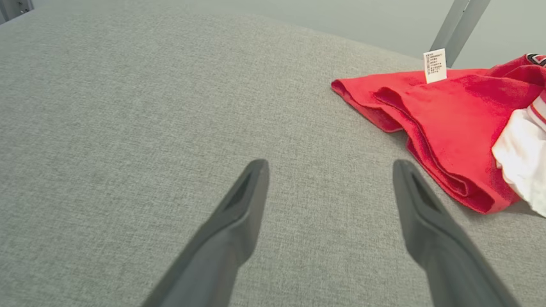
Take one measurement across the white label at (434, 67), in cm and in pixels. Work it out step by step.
Actual size ≈ 3.1 cm
Opposite edges: (433, 50), (436, 81)
Size in pixels = √((436 - 433)² + (81 - 50)²) = 31 px
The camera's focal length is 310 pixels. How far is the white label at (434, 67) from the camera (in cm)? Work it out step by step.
Distance = focal length · actual size / size in pixels = 310 · 3.1 / 31 = 31.0 cm
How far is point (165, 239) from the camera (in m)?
0.173
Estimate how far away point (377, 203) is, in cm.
22.1
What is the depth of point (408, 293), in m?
0.184
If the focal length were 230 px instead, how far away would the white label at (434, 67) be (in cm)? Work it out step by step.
Distance = focal length · actual size / size in pixels = 230 · 3.1 / 31 = 23.0 cm
